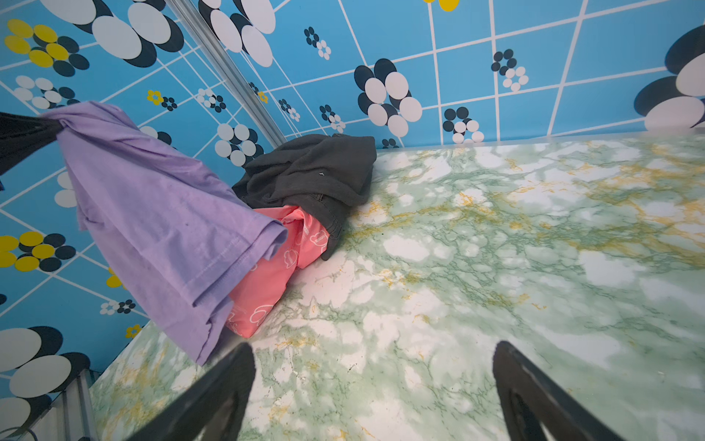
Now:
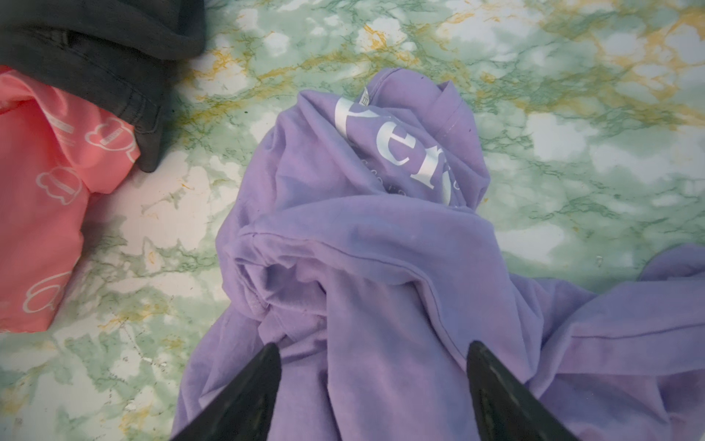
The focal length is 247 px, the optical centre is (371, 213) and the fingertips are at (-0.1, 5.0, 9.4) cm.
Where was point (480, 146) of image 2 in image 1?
[539, 268]
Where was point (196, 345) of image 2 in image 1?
[325, 370]
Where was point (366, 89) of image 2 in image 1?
[457, 226]
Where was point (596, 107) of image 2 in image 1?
[642, 251]
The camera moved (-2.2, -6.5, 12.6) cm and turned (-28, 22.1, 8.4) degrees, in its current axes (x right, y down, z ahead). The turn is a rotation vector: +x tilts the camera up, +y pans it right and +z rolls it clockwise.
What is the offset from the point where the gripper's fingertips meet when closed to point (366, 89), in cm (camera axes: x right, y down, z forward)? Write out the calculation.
In image 1: (457, 226)
Lens distortion: small
With the camera's turn undone = (457, 226) rotated by (28, -22.1, -8.4) degrees = (352, 93)
Shift in x = 352 - 366 = -14 px
Pixels from centre = 352 - 371 = -19 px
Depth = (focal length * move right - pixels from centre * move ahead) / shift = (247 * (-2.2) - (-19) * 12.6) / (-14) = (-543.4 - (-239.4)) / (-14) = -304 / (-14) = 21.7 cm
Right of the camera: about -0.5 cm
Down from the camera: about -10.3 cm
From the fingertips = (right, down, depth) - fingertips = (-0.5, -10.3, 21.7) - (-0.1, 5.0, 9.4) = (-0.4, -15.3, 12.3) cm
Is that point where the fingertips would close? no
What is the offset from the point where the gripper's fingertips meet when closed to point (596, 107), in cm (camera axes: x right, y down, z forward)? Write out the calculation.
In image 1: (642, 251)
Lens distortion: small
With the camera's turn undone = (642, 251) rotated by (28, -22.1, -8.4) degrees = (494, 105)
Shift in x = 494 - 596 = -102 px
Pixels from centre = 494 - 371 = 123 px
Depth = (focal length * move right - pixels from centre * move ahead) / shift = (247 * (-2.2) - 123 * 12.6) / (-102) = (-543.4 - 1549.8) / (-102) = -2093.2 / (-102) = 20.5 cm
Right of the camera: about 18.6 cm
Down from the camera: about -8.3 cm
From the fingertips = (right, down, depth) - fingertips = (18.6, -8.3, 20.5) - (-0.1, 5.0, 9.4) = (18.7, -13.3, 11.1) cm
Is that point where the fingertips would close? no
